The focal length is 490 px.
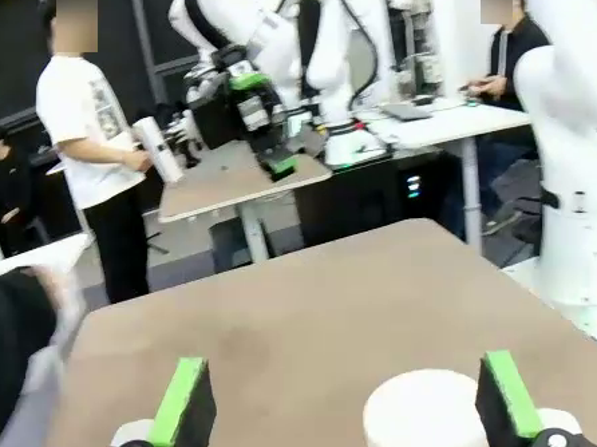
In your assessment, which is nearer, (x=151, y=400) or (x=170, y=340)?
(x=151, y=400)

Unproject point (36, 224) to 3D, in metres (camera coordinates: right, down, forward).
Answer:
(-2.221, -0.003, 3.701)

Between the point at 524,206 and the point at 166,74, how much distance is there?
3064mm

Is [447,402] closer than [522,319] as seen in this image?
Yes

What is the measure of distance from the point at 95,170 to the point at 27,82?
8.725 feet

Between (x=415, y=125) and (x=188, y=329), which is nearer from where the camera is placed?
(x=188, y=329)

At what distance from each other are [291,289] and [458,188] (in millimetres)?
1946

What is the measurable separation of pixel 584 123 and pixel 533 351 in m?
0.341

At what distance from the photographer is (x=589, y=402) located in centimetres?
34.3

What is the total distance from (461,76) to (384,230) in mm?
3881

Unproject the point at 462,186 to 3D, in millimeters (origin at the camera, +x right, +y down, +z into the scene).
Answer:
(844, -193, 2401)

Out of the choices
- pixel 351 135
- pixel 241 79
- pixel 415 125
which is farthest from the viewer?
pixel 415 125

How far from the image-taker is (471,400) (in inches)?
7.04

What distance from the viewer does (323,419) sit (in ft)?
1.368

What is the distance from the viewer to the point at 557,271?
0.676m

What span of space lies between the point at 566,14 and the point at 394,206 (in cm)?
148.6

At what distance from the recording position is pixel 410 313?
0.543 m

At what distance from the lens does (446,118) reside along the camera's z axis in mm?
1996

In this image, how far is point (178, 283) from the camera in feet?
9.795

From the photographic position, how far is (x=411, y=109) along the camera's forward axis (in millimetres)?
2344

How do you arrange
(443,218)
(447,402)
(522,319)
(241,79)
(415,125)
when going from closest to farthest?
(447,402) < (241,79) < (522,319) < (415,125) < (443,218)

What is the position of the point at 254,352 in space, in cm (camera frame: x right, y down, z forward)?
(-5.1, 14.8, 54.3)

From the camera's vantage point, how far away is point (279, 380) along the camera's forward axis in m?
0.487
